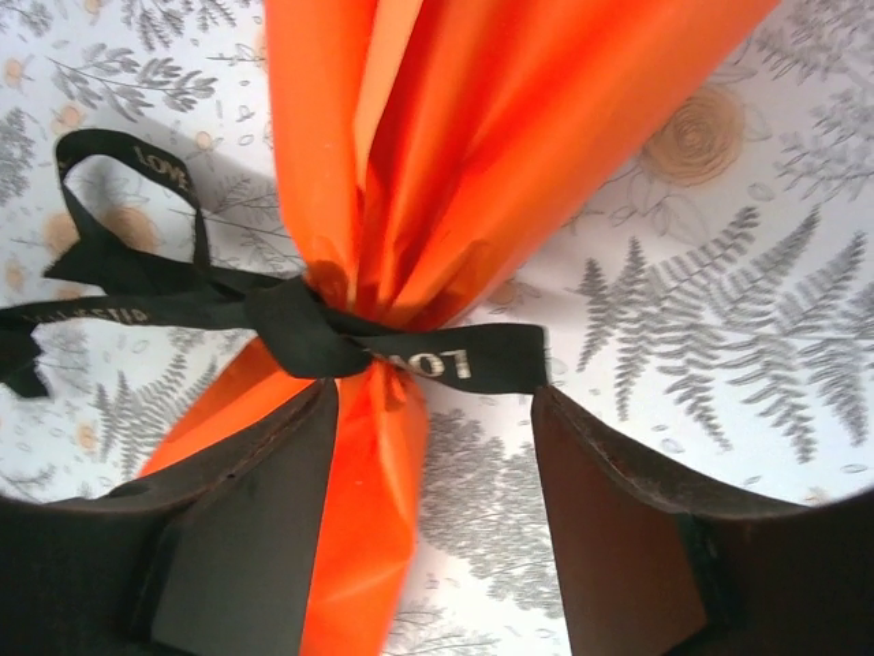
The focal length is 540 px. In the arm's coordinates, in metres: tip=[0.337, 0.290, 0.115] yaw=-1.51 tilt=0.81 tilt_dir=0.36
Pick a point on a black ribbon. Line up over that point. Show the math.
Black ribbon: pixel (314, 340)
Spot straight below the gripper: (463, 374)
Offset right in the picture ≈ -0.054 m
Offset up in the picture ≈ 0.009 m
Picture right, in the arm's axes = (cos(yaw), sin(yaw)) = (cos(-1.51), sin(-1.51)) = (0.061, -0.998)
Picture up, in the arm's axes = (-sin(yaw), cos(yaw)) = (0.998, 0.061)
Move = offset right · picture right + offset up · picture up = -0.054 · (0.061, -0.998) + 0.009 · (0.998, 0.061) = (0.006, 0.054) m
New position = tip + move = (0.337, 0.290) + (0.006, 0.054) = (0.343, 0.344) m
Length of the move = √(0.006² + 0.054²) = 0.054 m
Lined up before moving (within 0.02 m)? 0.054 ≥ 0.02, so no
